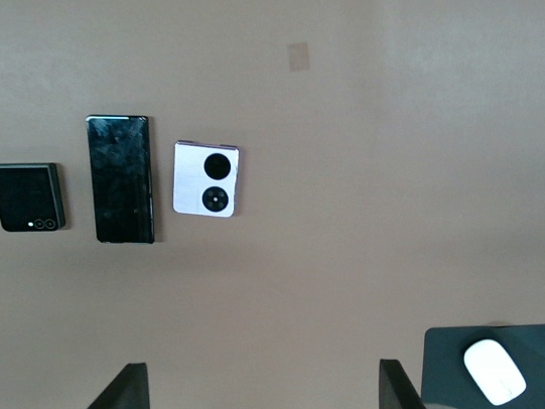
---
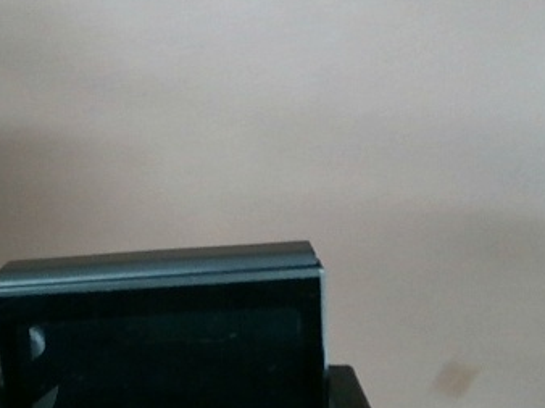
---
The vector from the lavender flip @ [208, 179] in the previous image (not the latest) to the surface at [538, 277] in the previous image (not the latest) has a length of 45.7cm.
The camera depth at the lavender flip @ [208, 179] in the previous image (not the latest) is 47.9cm.
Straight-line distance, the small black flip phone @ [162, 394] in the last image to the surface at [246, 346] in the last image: 2.2cm.
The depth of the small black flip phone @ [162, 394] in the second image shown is 14.0cm.
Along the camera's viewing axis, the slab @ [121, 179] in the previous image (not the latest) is 48.2cm out.
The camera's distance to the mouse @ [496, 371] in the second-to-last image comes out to 51.5cm.
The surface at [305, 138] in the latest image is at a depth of 33.5cm.
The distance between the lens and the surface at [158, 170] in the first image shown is 49.1cm.
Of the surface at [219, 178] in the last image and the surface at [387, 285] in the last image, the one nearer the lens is the surface at [219, 178] in the last image.
